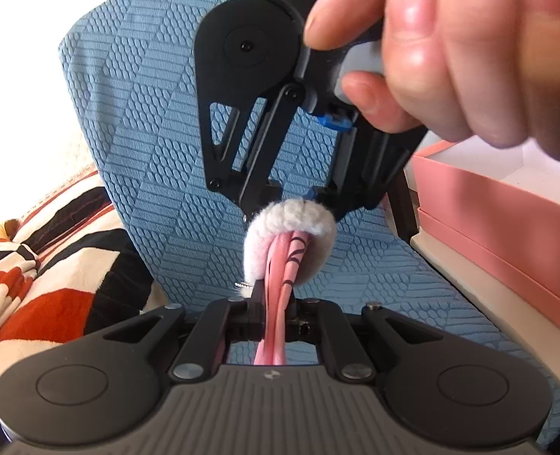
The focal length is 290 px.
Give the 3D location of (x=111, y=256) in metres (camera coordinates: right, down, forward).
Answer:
(-0.263, 0.047, 0.394)

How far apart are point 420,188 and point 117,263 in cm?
47.7

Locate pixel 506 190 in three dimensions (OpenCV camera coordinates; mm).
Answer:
(232, -36, 224)

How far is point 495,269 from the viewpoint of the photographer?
27.4cm

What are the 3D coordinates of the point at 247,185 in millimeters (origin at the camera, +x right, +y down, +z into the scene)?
(-19, -24, 165)

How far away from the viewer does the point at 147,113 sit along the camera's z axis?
0.345 metres

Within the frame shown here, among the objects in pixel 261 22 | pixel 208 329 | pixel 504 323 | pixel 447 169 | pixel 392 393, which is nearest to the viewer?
pixel 392 393

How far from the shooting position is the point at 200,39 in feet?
0.337

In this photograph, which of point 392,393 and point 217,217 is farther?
point 217,217

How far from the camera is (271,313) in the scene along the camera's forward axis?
107 millimetres

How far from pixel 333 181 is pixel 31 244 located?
43.15 inches

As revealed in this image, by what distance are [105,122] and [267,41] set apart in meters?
0.337

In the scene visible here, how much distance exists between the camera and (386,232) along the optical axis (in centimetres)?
42.4

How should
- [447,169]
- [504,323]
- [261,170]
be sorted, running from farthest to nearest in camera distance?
1. [447,169]
2. [504,323]
3. [261,170]

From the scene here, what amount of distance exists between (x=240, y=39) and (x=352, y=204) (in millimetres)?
124

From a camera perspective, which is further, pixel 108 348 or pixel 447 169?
pixel 447 169

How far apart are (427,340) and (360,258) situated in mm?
352

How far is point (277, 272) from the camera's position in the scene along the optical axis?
0.119 metres

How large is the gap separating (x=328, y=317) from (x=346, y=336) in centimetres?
1.4

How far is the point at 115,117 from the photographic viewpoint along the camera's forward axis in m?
0.335

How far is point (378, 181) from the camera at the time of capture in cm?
16.9

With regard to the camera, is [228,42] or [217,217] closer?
[228,42]

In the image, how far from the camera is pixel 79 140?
99.1 centimetres
